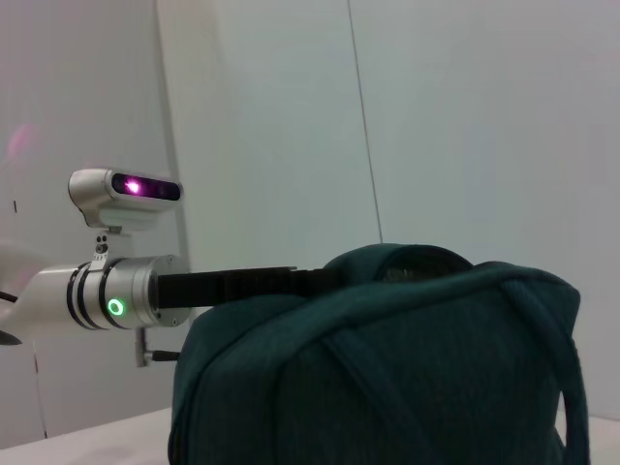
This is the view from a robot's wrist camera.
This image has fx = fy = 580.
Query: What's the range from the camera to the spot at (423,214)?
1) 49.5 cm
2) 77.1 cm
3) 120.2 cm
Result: 2
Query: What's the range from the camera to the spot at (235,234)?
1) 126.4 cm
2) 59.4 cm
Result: 1
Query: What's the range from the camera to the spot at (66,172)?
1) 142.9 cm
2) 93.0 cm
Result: 1
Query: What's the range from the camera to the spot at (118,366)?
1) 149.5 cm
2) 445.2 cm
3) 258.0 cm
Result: 1
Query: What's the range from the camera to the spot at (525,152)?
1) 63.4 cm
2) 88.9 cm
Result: 1
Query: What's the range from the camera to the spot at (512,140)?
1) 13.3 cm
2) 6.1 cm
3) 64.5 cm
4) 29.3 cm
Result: 3
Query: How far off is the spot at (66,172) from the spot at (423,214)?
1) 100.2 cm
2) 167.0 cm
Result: 1
